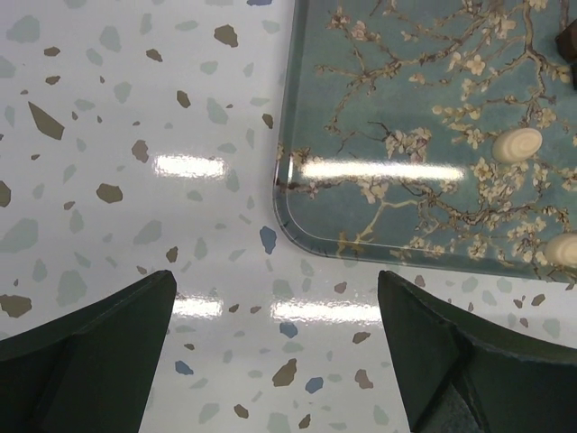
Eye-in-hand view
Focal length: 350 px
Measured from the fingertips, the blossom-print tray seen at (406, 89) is 20 cm away.
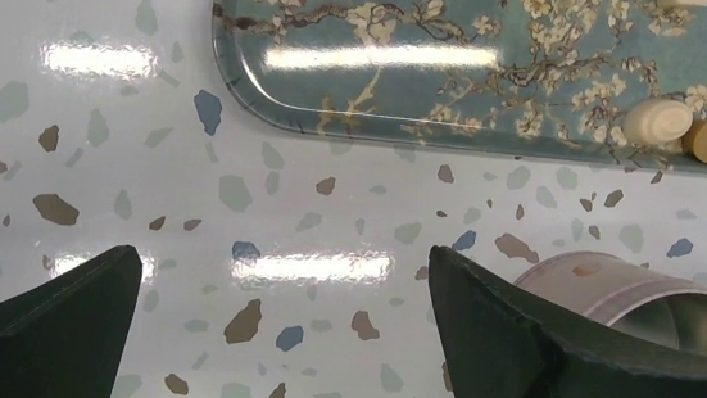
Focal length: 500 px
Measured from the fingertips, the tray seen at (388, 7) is 16 cm away.
